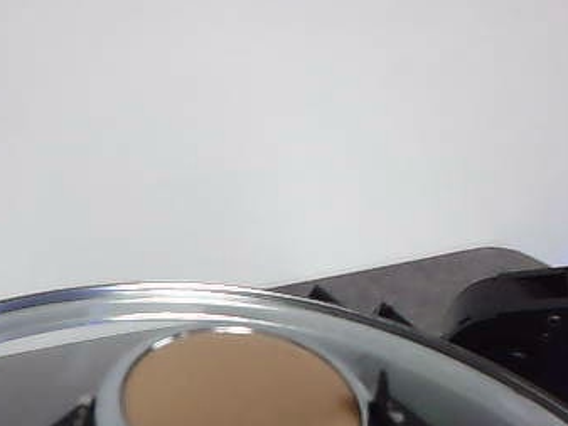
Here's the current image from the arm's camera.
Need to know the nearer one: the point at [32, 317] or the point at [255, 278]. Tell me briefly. Looks like the point at [32, 317].
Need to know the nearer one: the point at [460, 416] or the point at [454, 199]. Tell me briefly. Looks like the point at [460, 416].
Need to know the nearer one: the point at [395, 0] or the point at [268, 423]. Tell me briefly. Looks like the point at [268, 423].
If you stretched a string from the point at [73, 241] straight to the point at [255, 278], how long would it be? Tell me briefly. About 270 mm, straight-line.
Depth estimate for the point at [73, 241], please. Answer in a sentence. It's 862 mm away.
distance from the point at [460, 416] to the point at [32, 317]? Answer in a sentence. I'd say 112 mm.
